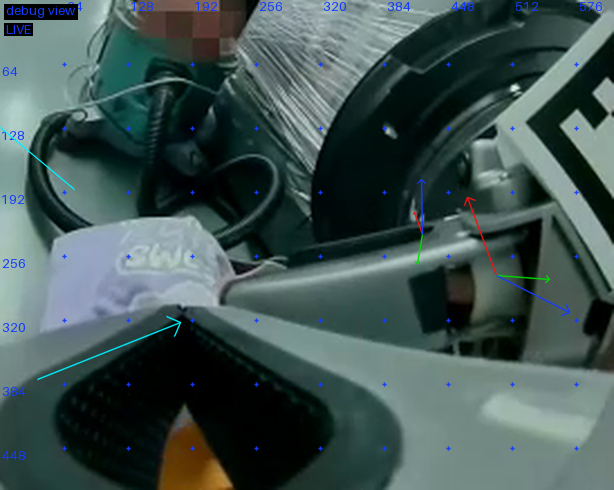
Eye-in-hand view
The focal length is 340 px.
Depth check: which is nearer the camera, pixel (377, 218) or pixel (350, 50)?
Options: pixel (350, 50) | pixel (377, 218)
pixel (377, 218)

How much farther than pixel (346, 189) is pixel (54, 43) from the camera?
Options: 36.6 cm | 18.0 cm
36.6 cm

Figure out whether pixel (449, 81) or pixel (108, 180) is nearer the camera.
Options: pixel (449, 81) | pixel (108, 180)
pixel (449, 81)

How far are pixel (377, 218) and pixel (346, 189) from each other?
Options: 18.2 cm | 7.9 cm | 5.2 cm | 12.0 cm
5.2 cm

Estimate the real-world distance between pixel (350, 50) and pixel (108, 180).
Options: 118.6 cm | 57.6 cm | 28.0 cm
57.6 cm

